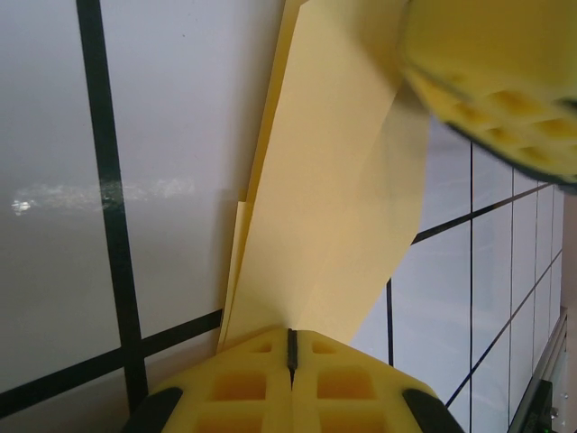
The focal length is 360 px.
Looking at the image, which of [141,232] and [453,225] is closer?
[141,232]

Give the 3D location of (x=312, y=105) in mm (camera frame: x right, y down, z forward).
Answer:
(7, -30, 93)

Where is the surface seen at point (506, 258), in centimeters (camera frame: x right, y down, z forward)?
(17.0, 3.1, 27.4)

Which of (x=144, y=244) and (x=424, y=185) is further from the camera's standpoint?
(x=424, y=185)

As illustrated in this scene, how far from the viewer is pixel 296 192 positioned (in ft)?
0.308

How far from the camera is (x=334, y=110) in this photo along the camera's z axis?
98 millimetres

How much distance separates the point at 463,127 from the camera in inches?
4.22

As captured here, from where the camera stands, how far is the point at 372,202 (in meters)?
0.127

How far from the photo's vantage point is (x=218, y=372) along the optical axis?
2.77 inches

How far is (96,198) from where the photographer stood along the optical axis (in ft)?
0.208

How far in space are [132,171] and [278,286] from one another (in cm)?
4.6

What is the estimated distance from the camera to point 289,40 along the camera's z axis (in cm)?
8.9

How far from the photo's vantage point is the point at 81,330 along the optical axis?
62 millimetres

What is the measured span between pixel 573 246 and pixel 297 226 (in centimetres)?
59.7

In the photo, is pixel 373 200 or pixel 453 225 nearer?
pixel 373 200

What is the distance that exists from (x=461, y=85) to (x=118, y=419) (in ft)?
0.334

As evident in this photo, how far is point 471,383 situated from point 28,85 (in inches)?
10.48
